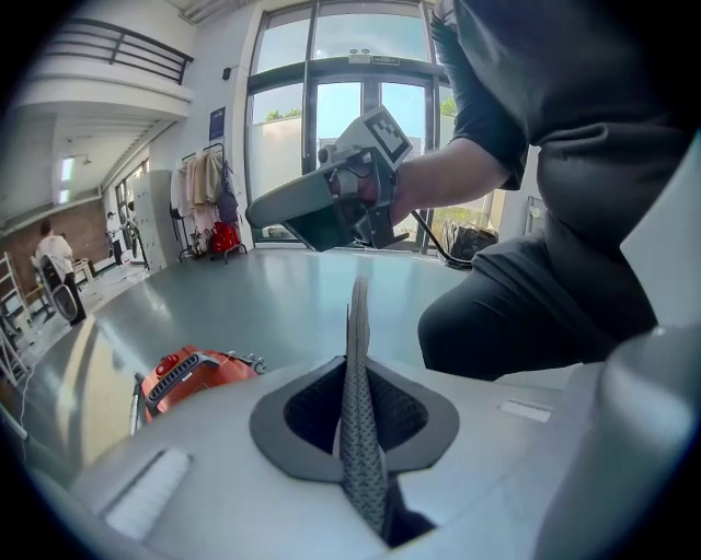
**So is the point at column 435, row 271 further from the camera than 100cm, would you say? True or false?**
True.

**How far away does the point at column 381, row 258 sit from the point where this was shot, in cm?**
191.9

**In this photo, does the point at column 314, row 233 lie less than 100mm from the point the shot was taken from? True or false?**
False.

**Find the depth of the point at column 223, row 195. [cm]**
152.5

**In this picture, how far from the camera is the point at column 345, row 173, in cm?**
14.6

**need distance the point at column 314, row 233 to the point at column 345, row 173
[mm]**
80

